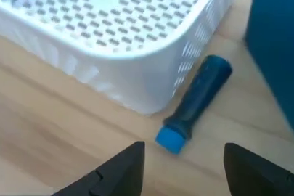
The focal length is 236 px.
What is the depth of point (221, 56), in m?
0.166
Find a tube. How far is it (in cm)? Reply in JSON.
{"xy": [192, 105], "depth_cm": 14.6}
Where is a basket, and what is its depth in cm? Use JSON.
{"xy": [119, 36], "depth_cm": 17.0}
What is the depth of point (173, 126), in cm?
13.9
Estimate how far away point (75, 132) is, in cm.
15.1
